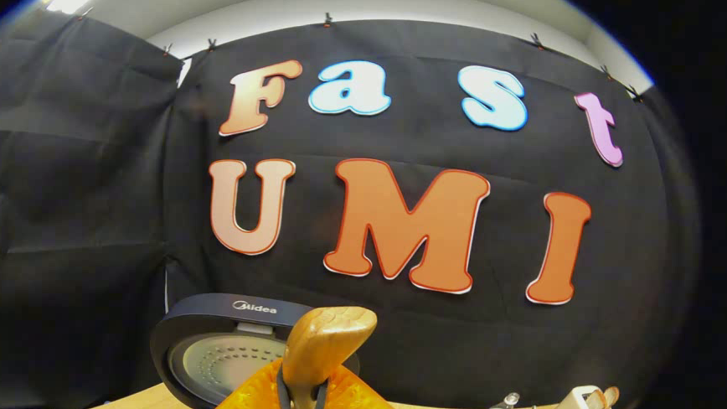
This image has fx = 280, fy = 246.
Q1. Depth order question: does the spoon handle at (323, 340) come after the surface at (455, 275) going away from the camera? Return a boolean.
A1. false

Q2. depth check: the cooker lid at (229, 350) vs the surface at (439, 394), which is farther
A2. the surface at (439, 394)

Q3. So how far away from us is the surface at (434, 350) in this picture? Give it in cm. No need to be exact.
A3. approx. 58 centimetres

